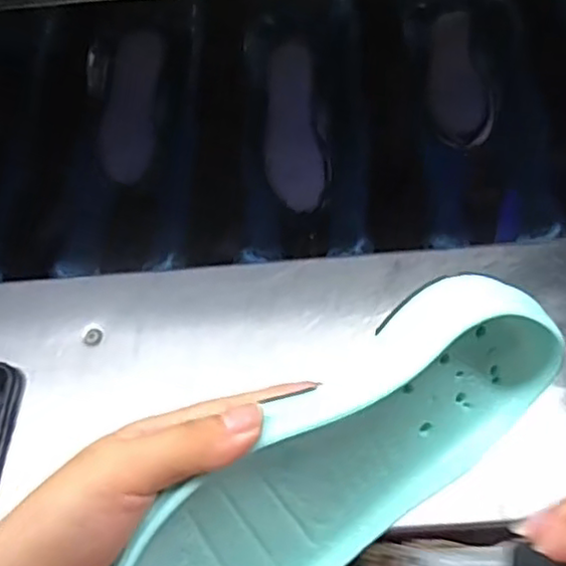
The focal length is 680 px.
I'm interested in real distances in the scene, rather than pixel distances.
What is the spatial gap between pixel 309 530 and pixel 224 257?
0.442 m

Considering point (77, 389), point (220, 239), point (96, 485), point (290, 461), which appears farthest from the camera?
point (220, 239)

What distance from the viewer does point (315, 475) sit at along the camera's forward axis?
10.90 inches

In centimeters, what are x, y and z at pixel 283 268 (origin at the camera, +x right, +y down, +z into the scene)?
(0.0, -1.3, 62.7)

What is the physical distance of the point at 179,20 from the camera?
0.853m

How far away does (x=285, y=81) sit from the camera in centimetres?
71.4

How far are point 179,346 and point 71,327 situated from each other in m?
0.106

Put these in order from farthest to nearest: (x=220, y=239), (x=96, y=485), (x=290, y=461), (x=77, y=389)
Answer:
1. (x=220, y=239)
2. (x=77, y=389)
3. (x=290, y=461)
4. (x=96, y=485)

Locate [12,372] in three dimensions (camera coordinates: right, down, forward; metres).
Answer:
(-0.237, 0.078, 0.615)

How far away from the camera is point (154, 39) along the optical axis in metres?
0.754

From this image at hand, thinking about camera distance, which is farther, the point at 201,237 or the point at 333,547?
the point at 201,237

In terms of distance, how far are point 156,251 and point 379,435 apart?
471 mm

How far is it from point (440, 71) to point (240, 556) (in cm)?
59.9

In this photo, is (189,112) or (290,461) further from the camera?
(189,112)

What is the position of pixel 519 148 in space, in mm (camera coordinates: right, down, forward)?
(263, -150, 739)

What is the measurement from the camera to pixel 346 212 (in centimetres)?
73.3

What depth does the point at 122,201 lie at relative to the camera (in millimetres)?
736

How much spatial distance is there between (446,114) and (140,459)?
0.586 m

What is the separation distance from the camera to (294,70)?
0.714 meters

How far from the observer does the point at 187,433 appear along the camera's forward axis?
238mm

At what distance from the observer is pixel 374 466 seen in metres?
0.286

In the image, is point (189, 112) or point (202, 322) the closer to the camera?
point (202, 322)

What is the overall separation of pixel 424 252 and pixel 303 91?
9.16 inches
